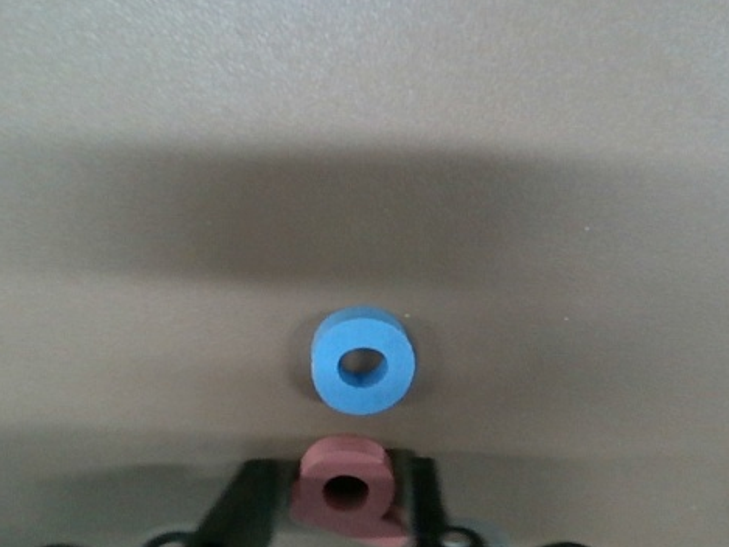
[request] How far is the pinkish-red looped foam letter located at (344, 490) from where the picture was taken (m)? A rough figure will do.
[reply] Close to 0.16 m.
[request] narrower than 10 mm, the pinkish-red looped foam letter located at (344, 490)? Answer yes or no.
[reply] no
